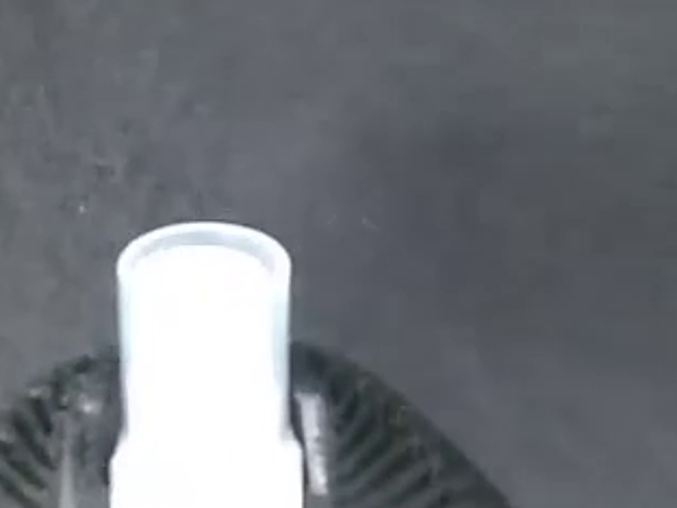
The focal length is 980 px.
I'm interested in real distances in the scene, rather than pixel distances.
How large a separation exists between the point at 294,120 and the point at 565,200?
0.145ft

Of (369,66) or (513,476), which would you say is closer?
(369,66)

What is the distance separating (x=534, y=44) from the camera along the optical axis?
0.15 metres

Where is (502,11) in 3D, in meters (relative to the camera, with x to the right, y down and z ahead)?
(0.023, -0.035, 0.143)

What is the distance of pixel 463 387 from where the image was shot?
16.8 cm

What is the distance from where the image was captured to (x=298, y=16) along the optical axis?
0.461 ft

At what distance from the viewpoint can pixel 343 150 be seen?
0.15 meters

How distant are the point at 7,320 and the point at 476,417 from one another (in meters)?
0.08

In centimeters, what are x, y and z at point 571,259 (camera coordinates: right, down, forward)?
(3.7, 0.1, 16.0)

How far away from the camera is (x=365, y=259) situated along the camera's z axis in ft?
0.52

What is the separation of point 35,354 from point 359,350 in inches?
2.11

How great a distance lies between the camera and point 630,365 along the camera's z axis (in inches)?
6.66

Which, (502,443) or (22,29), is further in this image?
(502,443)

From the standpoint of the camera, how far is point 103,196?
0.490 ft

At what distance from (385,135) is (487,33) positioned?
2.1 cm

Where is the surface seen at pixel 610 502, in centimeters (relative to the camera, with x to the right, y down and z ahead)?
(4.8, 4.4, 18.1)

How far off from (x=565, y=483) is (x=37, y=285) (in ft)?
0.32

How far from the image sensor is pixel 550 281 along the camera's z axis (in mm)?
161

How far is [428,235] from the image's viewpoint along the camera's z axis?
0.513 feet

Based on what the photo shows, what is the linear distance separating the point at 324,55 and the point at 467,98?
23mm

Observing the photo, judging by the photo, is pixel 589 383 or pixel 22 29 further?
pixel 589 383
